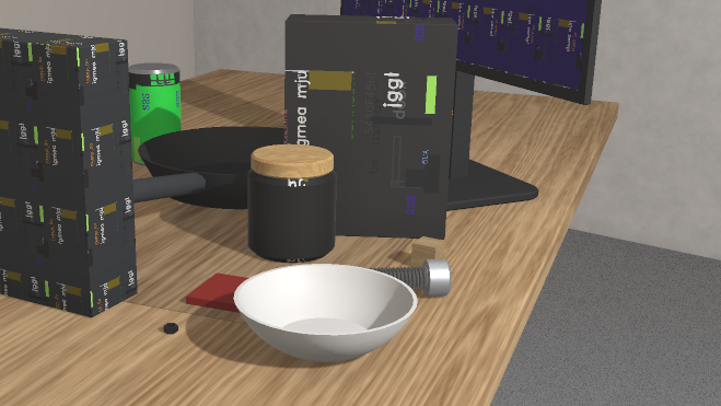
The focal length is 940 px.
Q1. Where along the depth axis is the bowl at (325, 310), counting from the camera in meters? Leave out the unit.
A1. 0.737

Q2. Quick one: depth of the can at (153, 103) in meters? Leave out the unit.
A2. 1.146

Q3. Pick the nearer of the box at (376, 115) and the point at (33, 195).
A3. point at (33, 195)

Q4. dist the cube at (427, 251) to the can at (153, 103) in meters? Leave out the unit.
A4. 0.465

